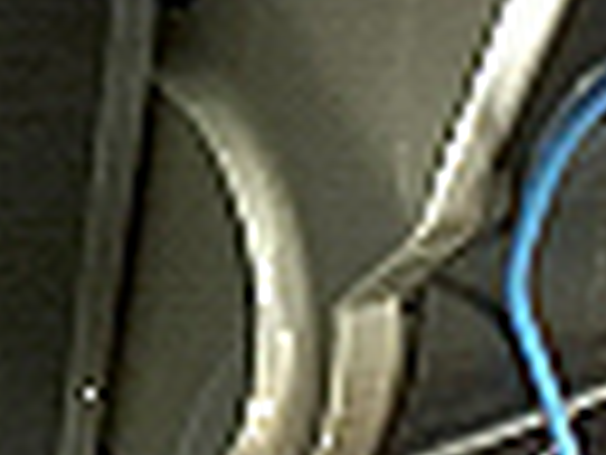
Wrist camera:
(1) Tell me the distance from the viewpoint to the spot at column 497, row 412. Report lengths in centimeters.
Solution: It's 20.8 cm away.
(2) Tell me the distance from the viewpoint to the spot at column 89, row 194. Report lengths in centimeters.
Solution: It's 17.8 cm away.
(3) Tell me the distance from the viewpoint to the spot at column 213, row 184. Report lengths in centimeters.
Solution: It's 17.2 cm away.
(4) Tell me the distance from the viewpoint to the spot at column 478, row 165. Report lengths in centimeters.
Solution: It's 15.3 cm away.
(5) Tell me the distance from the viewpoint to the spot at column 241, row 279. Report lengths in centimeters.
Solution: It's 16.9 cm away.
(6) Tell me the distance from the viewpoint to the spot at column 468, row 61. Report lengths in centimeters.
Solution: It's 14.7 cm away.
